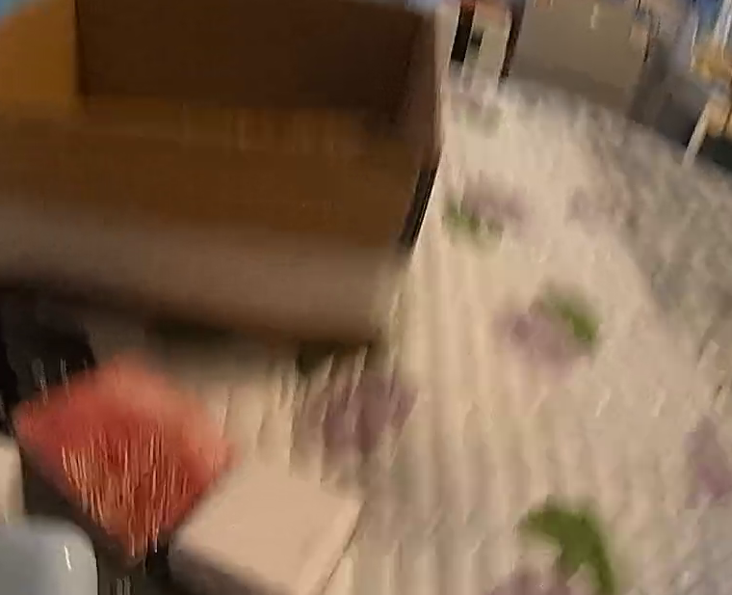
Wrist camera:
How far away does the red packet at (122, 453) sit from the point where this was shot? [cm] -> 19.2 centimetres
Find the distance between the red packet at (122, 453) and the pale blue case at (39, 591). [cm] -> 6.1 centimetres
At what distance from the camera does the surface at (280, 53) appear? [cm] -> 34.5 centimetres
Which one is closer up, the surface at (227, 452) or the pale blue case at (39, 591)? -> the pale blue case at (39, 591)
